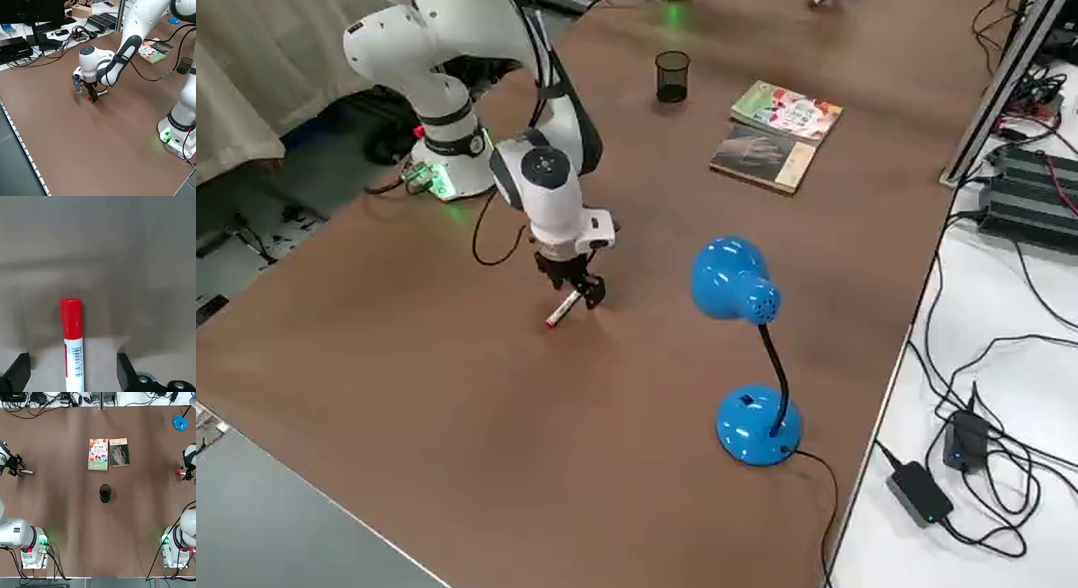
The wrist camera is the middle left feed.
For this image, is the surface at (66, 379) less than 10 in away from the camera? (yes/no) Yes
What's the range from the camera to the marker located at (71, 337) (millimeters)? Approximately 131 mm
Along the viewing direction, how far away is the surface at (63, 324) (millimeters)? Approximately 133 mm
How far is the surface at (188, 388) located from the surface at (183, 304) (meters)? Approximately 0.068 m
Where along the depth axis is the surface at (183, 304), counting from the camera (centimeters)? Approximately 14.4 cm
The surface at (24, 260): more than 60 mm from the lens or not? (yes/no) Yes
